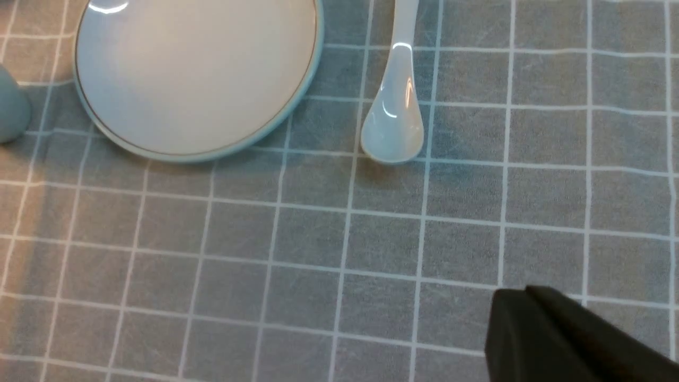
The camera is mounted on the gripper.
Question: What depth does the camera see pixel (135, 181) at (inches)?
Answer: Approximately 13.4 inches.

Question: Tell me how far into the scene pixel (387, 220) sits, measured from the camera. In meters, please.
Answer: 0.312 meters, roughly.

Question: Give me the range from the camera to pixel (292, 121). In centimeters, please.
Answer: 33.5 centimeters, roughly.

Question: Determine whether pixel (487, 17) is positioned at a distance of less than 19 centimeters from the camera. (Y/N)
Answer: N

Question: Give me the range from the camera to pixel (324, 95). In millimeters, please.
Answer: Estimated at 335 millimeters.

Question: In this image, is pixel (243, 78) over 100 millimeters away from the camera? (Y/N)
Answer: Y

